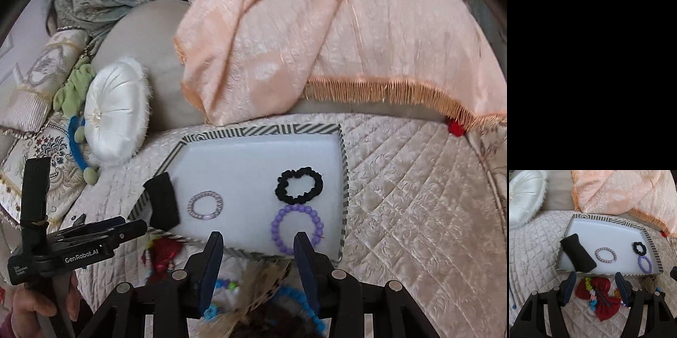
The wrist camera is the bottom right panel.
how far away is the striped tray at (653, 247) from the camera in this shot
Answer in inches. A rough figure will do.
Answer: 10
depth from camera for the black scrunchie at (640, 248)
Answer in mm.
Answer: 274
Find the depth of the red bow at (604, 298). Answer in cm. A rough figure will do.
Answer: 14
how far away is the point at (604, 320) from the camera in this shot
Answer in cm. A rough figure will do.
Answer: 13
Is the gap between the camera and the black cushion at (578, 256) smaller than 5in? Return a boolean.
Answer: false
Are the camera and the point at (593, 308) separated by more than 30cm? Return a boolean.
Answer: false
